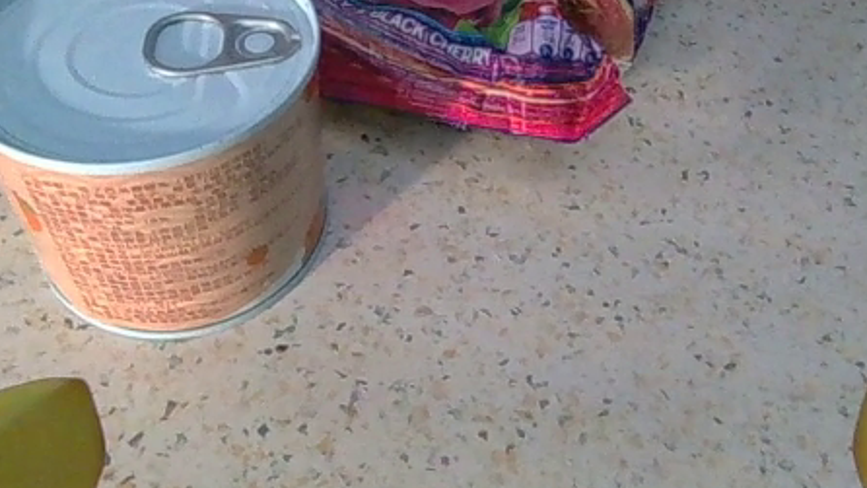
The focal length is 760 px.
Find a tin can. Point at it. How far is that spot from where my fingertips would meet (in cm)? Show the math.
Where the fingertips would meet: at (476, 418), depth ≈ 9.3 cm
Tin can: at (133, 80), depth ≈ 15.5 cm
Ahead = object depth − fingertip depth = 15.5 − 9.3 = 6.2 cm
Right of the fingertips ≈ -7.0 cm
Down from the fingertips ≈ -4.6 cm
Total distance = √(ahead² + right² + down²) = √(6.2² + (-7.0)² + (-4.6)²) = 10.4 cm
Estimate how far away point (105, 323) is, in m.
0.179
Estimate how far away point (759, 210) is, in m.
0.229
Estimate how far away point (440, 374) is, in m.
0.183
